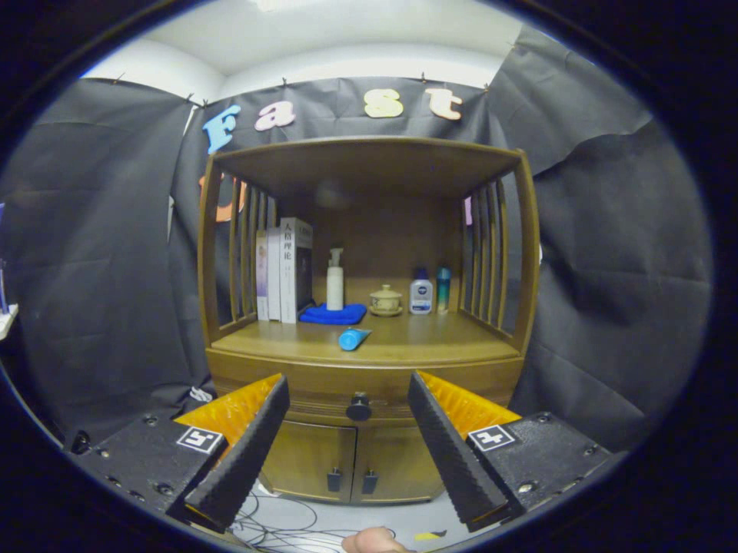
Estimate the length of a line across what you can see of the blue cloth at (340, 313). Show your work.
Real size ≈ 14.3 cm
Edge pixels: (302, 313), (363, 314)
Size in pixels = √((363 − 302)² + (314 − 313)²) = 61 px
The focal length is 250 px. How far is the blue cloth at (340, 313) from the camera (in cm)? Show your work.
Depth = focal length × real size / size in pixels = 250 × 14.3 / 61 = 58.6 cm
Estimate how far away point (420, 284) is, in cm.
63.4
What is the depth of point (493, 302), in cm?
45.6
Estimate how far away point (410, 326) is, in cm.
53.4
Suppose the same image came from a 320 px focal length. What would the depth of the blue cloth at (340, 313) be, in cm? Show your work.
Depth = focal length × real size / size in pixels = 320 × 14.3 / 61 = 75.0 cm
